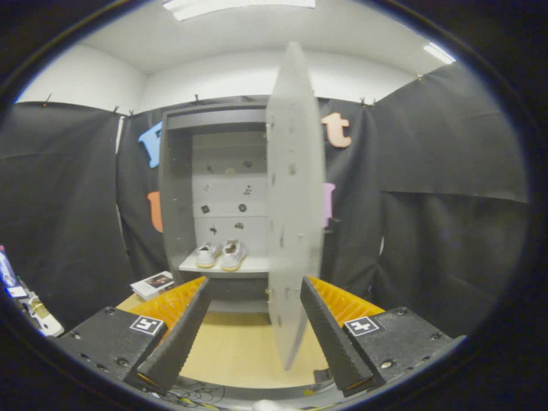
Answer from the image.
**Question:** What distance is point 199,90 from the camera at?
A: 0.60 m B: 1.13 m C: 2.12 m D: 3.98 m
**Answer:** B

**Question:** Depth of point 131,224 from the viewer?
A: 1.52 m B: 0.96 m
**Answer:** B

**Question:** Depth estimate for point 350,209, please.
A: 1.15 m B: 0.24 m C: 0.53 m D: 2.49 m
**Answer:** A

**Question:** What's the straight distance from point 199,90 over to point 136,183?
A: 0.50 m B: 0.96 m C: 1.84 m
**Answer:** B

